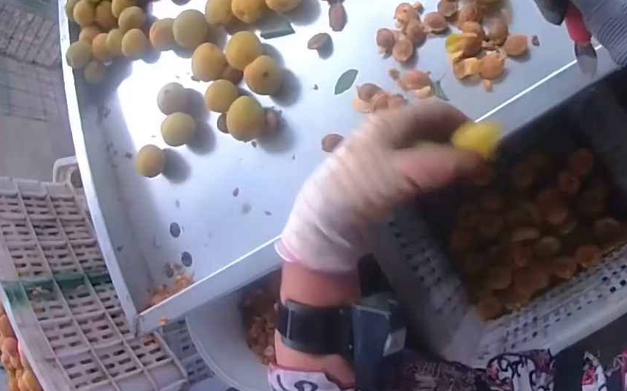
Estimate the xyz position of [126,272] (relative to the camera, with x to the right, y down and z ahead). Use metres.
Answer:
(-0.252, 0.106, 0.557)

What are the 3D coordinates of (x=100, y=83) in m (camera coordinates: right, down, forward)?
(-0.340, -0.155, 0.631)

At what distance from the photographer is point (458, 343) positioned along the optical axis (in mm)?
567

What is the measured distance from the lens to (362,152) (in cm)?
28.9

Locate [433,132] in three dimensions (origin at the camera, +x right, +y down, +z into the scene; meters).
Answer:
(0.080, -0.042, 0.293)

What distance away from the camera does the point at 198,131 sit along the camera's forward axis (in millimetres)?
544

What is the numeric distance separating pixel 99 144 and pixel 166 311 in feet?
0.899

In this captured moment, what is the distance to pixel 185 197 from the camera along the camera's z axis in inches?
21.89

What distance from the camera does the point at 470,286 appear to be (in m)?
0.731

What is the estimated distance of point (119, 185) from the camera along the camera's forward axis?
2.013 feet

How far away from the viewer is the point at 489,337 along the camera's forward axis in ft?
2.065

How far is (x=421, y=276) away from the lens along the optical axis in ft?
1.965

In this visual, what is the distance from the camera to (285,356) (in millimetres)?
327

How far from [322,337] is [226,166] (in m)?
0.275
